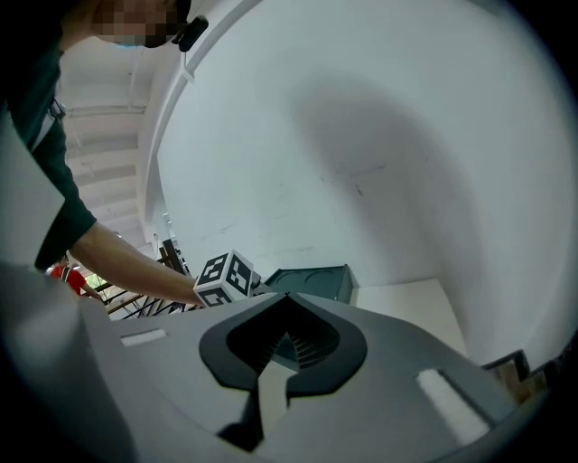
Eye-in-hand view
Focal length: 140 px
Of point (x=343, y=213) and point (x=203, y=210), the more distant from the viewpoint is point (x=203, y=210).
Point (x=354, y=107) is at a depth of 24 cm.
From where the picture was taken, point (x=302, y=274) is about 40 cm away.
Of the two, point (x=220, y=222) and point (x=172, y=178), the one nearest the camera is point (x=220, y=222).
